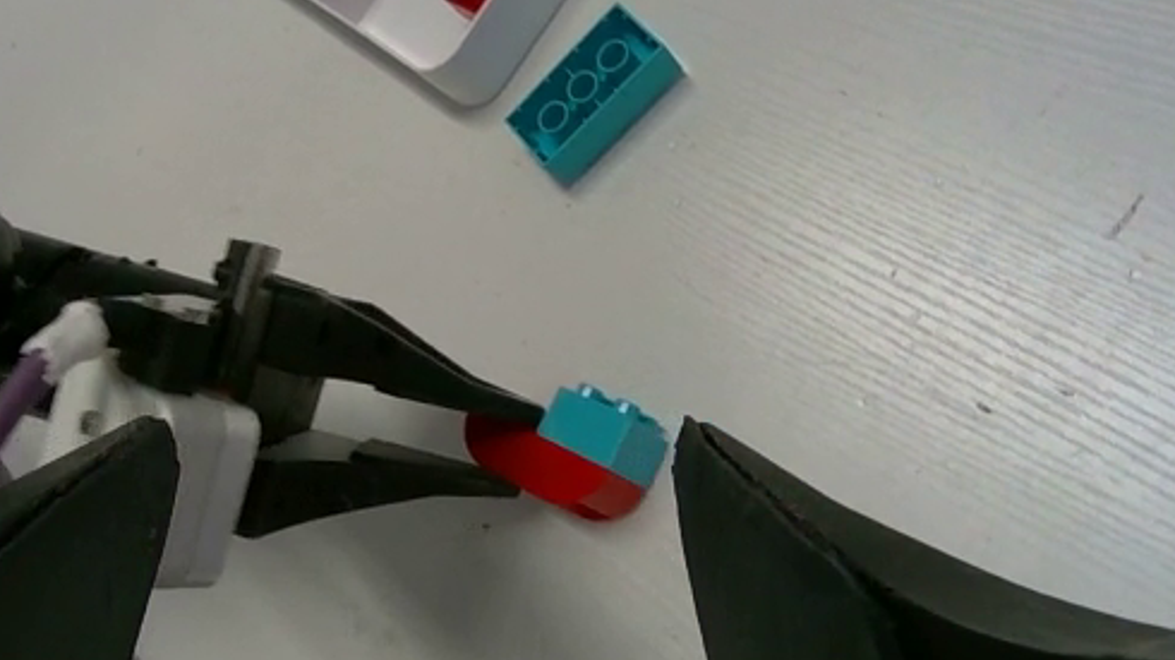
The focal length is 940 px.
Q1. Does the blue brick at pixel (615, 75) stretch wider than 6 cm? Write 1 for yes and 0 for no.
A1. 0

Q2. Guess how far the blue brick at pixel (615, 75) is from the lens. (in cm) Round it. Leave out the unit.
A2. 36

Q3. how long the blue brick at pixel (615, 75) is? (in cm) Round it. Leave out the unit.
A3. 6

